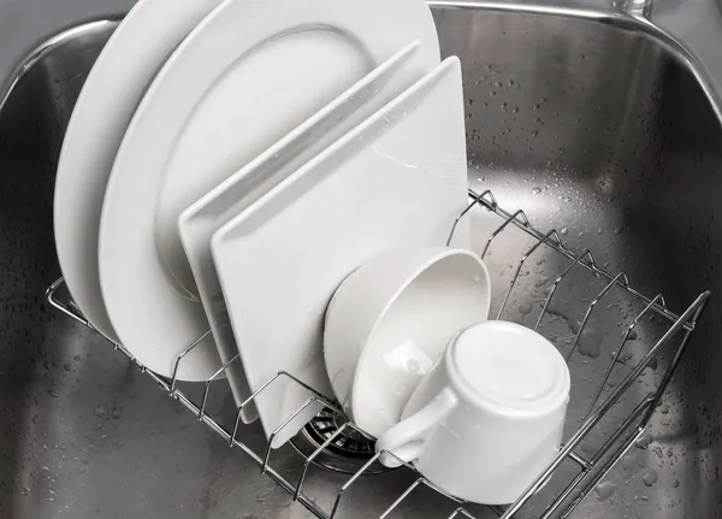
For the white ceramic cup at x=485, y=414, the width is 3.2 inches.
Between the white ceramic cup at x=485, y=414 and the sink drain, the lens is nearest to the white ceramic cup.
